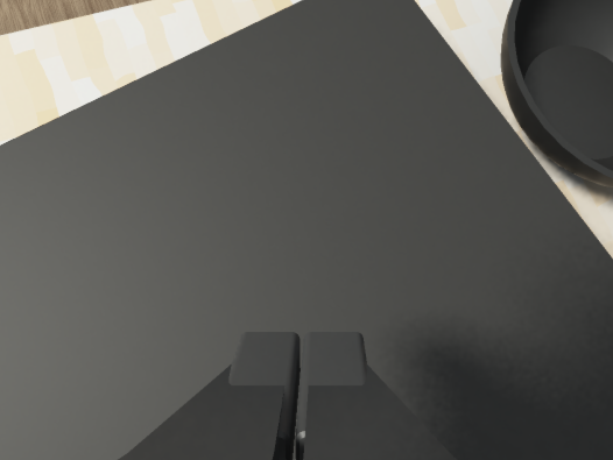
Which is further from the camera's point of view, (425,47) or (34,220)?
(425,47)

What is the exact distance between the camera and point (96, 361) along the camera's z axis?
14.6 centimetres

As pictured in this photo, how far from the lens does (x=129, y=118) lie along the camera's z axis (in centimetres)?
16.4

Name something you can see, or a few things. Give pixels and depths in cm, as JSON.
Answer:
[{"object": "bowl", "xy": [605, 65], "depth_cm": 24.0}, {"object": "box", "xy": [301, 232], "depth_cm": 16.2}]

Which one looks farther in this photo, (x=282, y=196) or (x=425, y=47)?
(x=425, y=47)

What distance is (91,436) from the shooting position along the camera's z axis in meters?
0.141

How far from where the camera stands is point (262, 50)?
0.578ft

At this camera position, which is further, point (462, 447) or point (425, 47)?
point (425, 47)

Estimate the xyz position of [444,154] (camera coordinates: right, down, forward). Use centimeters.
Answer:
(4.8, -2.6, 17.5)

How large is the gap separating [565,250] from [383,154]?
7.0 cm

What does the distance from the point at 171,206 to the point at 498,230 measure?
4.24 inches

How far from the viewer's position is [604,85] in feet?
0.778

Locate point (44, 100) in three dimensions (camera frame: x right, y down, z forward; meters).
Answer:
(-0.105, -0.052, 0.206)

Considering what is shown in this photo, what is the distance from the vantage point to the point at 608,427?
159 millimetres

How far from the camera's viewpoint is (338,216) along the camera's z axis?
16.5cm

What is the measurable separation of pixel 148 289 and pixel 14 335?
38 mm

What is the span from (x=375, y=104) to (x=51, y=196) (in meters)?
0.109

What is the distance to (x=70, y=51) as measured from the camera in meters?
0.212
